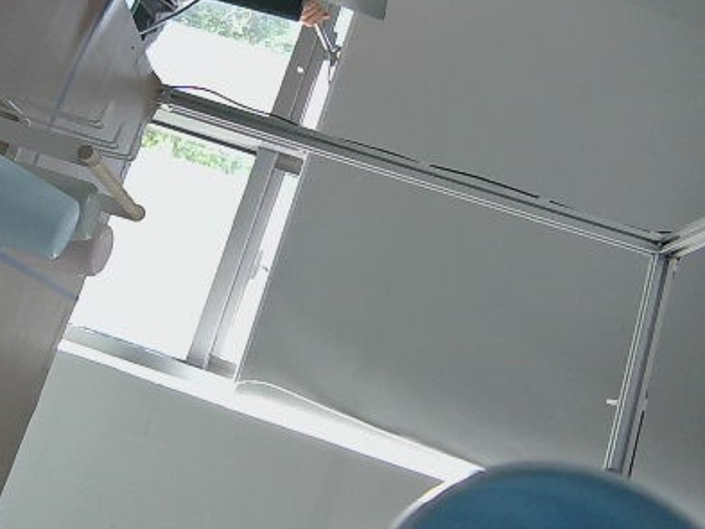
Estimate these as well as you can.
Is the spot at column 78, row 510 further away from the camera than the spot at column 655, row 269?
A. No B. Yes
B
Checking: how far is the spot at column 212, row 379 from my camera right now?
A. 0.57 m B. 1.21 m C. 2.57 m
C
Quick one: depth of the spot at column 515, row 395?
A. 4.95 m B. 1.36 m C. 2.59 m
C
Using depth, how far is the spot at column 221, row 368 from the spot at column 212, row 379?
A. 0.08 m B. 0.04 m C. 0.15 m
C
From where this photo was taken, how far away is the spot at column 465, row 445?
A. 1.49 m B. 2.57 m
B
